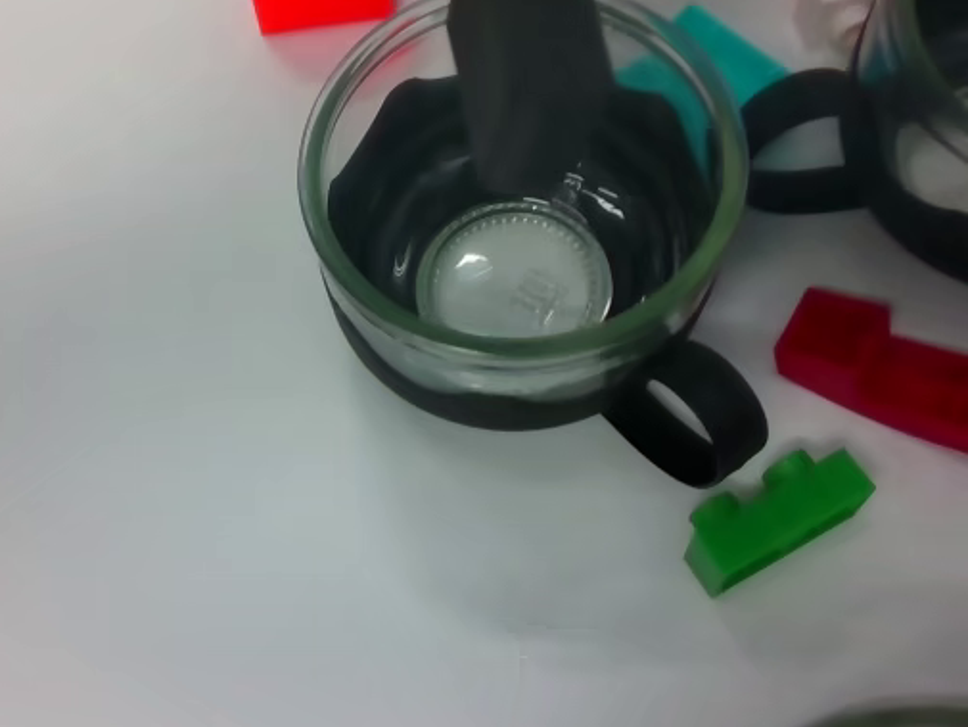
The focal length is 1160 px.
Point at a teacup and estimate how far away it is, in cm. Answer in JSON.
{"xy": [522, 271], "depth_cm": 24.3}
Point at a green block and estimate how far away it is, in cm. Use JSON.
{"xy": [781, 518], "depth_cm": 20.7}
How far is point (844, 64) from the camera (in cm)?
25.4
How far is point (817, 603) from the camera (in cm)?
21.2
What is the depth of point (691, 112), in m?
0.209
